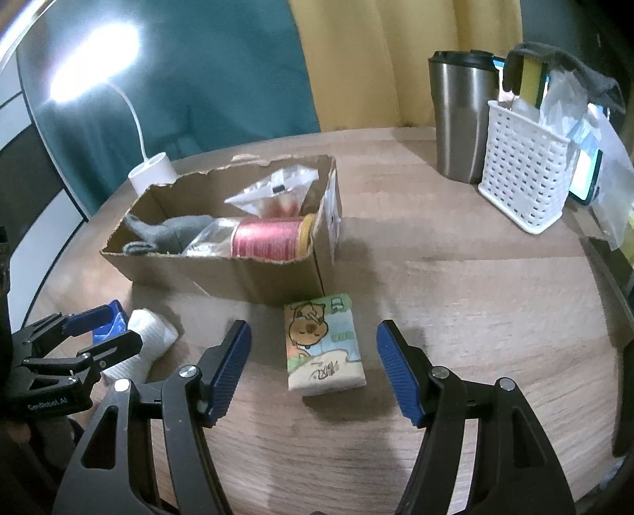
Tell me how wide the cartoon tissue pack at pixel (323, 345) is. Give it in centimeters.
4.5 cm

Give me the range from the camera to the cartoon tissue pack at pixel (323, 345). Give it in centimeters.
14.4 cm

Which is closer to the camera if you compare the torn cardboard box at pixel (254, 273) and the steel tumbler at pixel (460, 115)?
the torn cardboard box

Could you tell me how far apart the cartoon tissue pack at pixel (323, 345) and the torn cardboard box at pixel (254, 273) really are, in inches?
2.5 in

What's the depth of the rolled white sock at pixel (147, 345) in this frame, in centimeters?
16.5 cm

